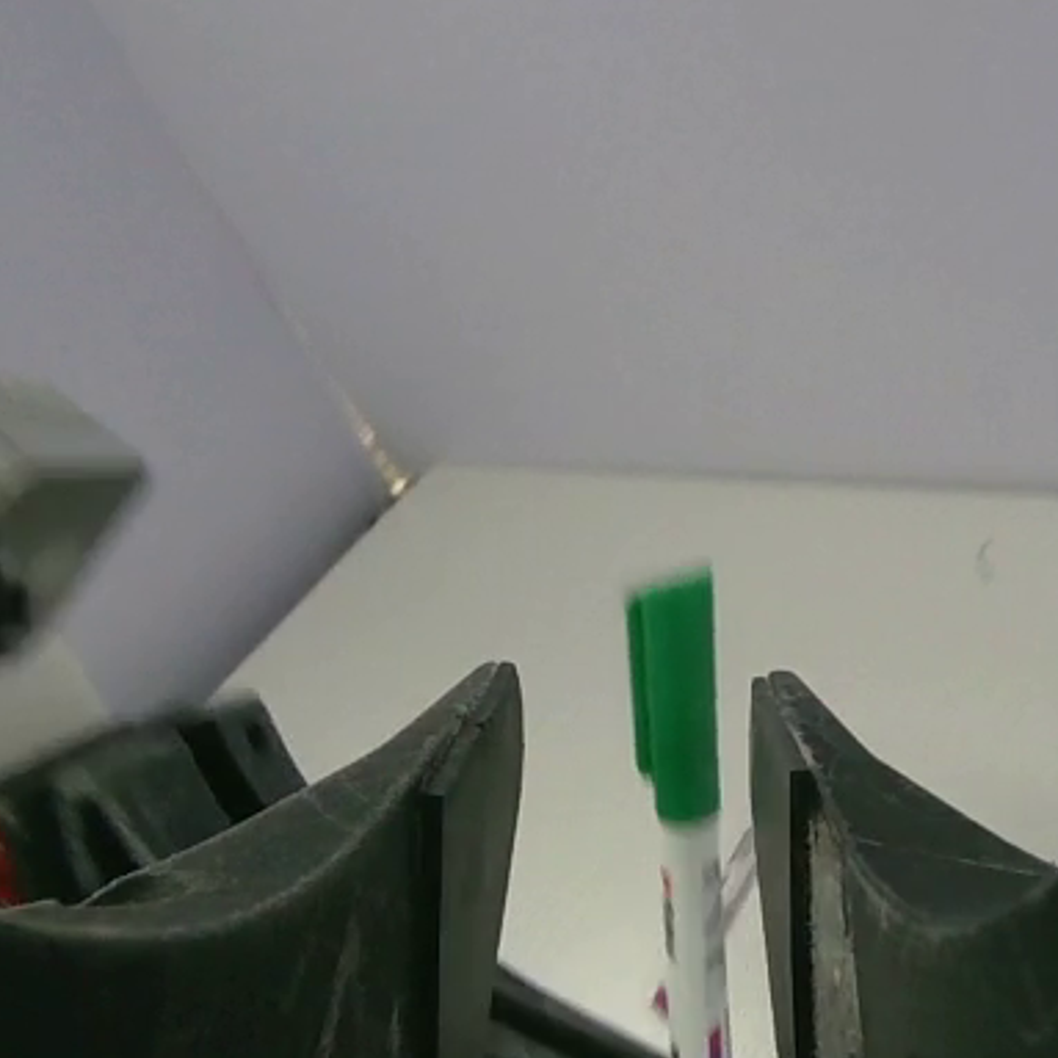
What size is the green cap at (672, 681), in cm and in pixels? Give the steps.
Real size ≈ 4.0 cm
Edge pixels: (669, 582), (677, 822)
Size in the image = sqrt((677 - 669)^2 + (822 - 582)^2) = 240 px
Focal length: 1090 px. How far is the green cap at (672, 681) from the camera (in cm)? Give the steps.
Distance = focal length * real size / size in the image = 1090 * 4.0 / 240 = 18.2 cm
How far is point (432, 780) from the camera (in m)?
0.10
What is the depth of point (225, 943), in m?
0.06
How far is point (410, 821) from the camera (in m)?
0.09
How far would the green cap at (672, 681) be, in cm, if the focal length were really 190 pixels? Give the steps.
Distance = focal length * real size / size in the image = 190 * 4.0 / 240 = 3.2 cm
